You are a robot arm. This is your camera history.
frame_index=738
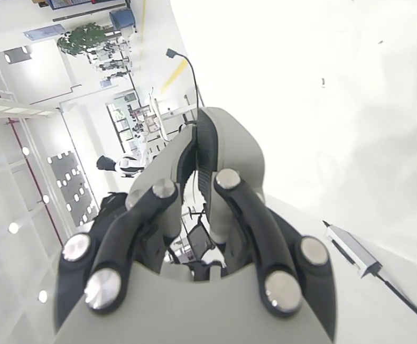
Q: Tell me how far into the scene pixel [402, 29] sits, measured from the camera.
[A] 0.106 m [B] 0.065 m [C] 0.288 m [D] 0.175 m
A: [D] 0.175 m
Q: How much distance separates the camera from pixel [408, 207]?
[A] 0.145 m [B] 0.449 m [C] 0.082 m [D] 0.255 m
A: [D] 0.255 m
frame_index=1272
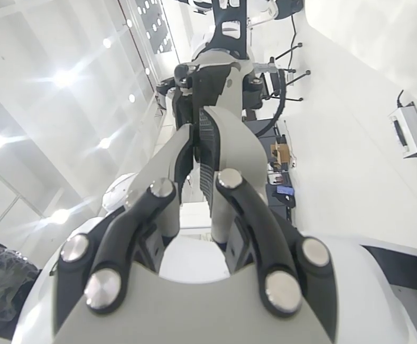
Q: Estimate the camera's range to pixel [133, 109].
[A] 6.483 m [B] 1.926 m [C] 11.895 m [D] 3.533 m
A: [A] 6.483 m
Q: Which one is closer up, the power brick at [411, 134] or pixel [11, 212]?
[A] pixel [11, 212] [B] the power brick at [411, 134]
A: [B] the power brick at [411, 134]
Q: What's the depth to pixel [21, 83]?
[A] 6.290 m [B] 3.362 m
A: [B] 3.362 m
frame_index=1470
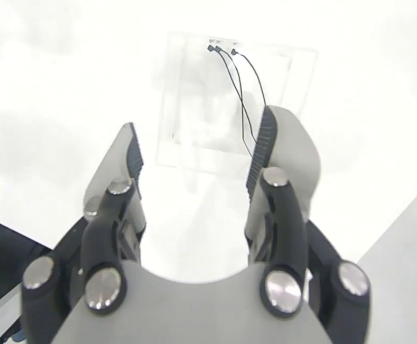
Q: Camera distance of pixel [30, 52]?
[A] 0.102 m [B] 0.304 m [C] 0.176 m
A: [C] 0.176 m
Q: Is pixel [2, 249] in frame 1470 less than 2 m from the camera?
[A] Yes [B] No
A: [A] Yes
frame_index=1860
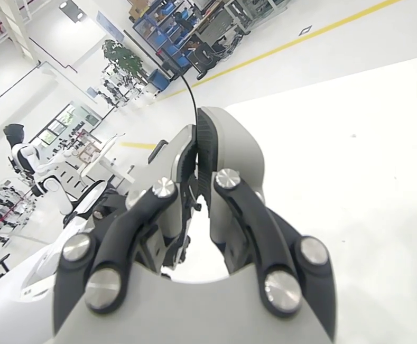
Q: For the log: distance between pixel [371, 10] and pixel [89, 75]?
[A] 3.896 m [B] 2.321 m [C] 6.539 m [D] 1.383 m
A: [C] 6.539 m
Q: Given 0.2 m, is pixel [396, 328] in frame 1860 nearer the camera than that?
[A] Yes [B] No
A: [B] No
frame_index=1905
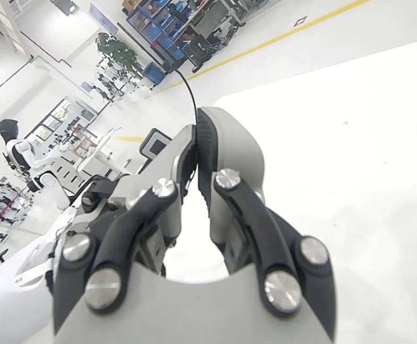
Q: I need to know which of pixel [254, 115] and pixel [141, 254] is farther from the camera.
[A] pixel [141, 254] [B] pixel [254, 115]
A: [B] pixel [254, 115]
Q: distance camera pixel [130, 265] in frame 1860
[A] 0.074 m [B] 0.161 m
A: [A] 0.074 m
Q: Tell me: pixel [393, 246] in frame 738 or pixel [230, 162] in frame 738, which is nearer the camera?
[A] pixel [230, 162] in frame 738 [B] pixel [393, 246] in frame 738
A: [A] pixel [230, 162] in frame 738
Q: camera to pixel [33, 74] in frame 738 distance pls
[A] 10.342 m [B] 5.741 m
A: [B] 5.741 m
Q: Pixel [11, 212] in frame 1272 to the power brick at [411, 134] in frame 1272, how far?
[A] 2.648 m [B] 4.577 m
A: [B] 4.577 m
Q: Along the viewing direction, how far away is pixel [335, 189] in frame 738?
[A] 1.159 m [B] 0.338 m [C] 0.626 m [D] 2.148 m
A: [B] 0.338 m
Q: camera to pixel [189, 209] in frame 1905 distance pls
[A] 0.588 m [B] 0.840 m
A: [A] 0.588 m
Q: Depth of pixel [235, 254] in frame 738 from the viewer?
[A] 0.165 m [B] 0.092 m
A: [B] 0.092 m
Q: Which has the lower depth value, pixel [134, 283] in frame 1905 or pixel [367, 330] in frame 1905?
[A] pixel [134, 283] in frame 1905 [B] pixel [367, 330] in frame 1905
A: [A] pixel [134, 283] in frame 1905
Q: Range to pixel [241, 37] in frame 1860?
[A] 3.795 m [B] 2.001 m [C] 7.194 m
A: [A] 3.795 m
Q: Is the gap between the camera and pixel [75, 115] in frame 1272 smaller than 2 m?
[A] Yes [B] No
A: [B] No
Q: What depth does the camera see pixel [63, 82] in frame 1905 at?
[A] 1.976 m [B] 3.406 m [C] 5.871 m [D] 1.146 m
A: [C] 5.871 m
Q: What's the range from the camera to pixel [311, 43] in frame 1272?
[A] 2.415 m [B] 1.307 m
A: [A] 2.415 m
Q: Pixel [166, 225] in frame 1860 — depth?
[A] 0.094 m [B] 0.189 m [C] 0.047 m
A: [A] 0.094 m
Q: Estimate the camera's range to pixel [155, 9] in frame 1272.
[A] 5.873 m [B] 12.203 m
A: [A] 5.873 m
